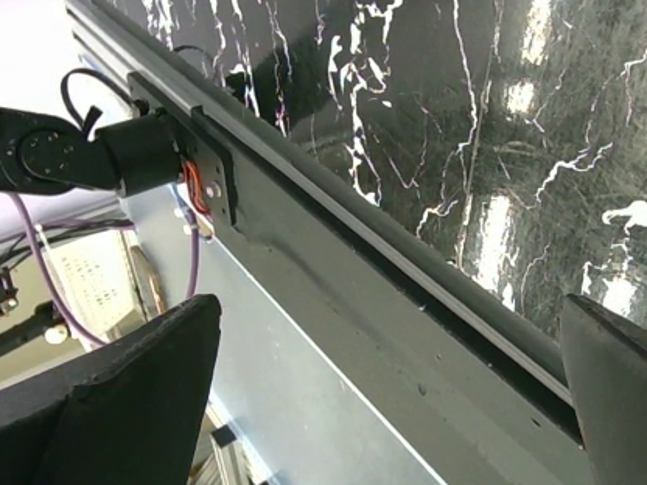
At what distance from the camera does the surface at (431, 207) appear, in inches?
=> 11.5
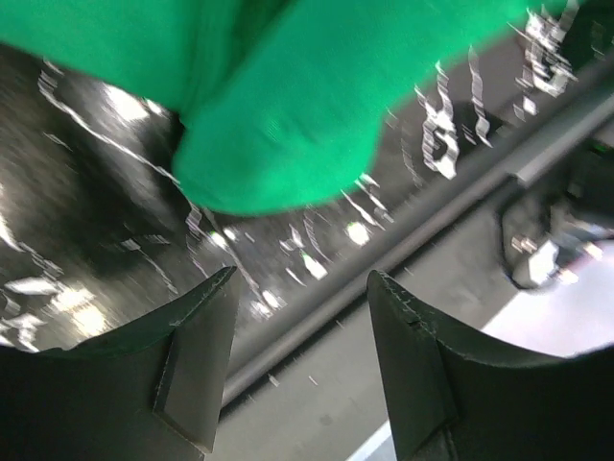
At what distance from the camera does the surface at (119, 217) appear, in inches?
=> 5.7
